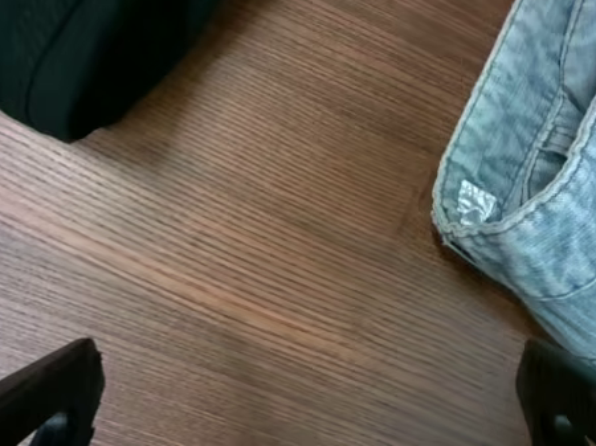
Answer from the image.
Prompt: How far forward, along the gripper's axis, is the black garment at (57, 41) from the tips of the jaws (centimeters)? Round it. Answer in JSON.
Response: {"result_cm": 6}

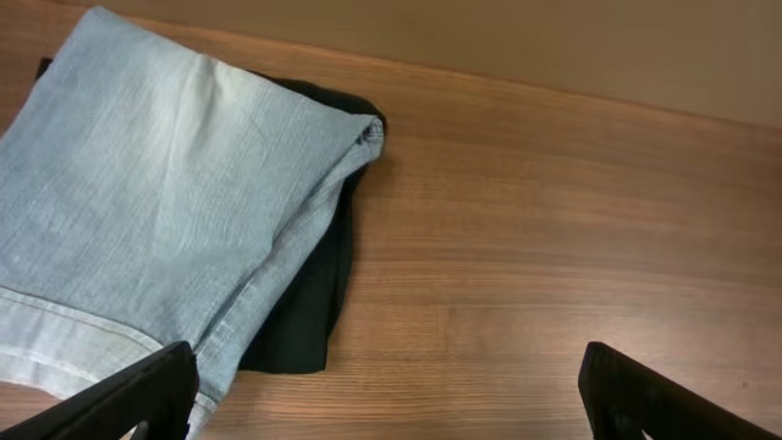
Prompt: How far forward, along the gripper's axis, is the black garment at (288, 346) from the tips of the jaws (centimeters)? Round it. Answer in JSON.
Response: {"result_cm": 16}

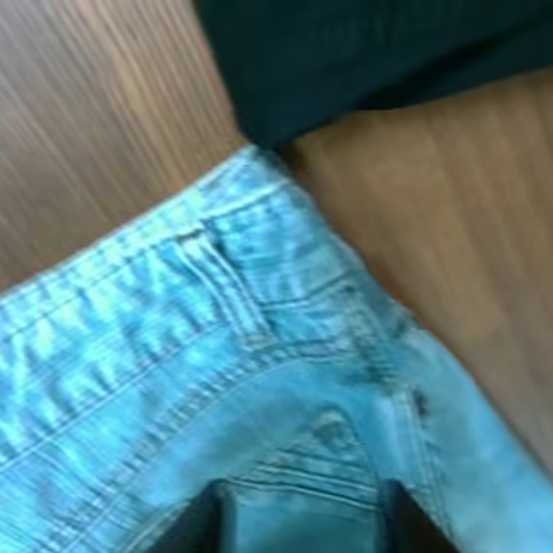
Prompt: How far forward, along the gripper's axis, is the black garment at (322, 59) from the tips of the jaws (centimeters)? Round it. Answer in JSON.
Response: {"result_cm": 9}

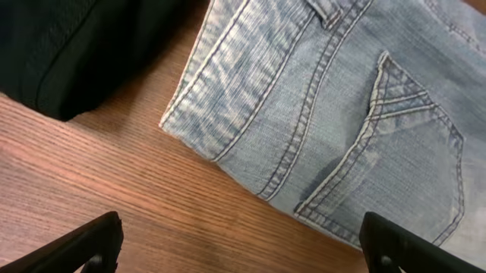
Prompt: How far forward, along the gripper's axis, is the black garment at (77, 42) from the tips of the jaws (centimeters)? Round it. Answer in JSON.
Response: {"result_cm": 6}

